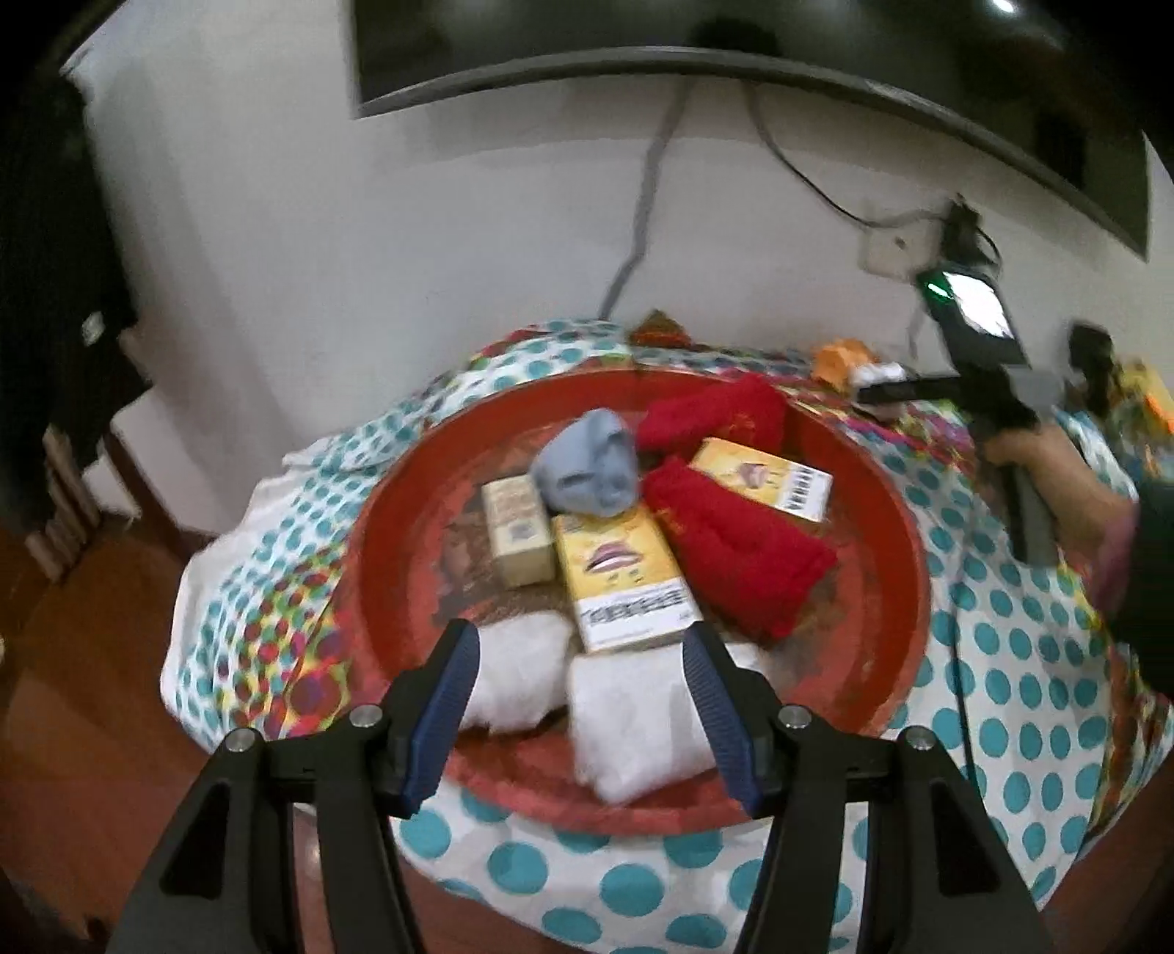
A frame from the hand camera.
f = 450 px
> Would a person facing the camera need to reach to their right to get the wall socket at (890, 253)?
No.
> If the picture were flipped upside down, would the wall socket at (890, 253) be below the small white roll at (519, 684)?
Yes.
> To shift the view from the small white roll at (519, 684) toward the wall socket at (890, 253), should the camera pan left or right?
Right.
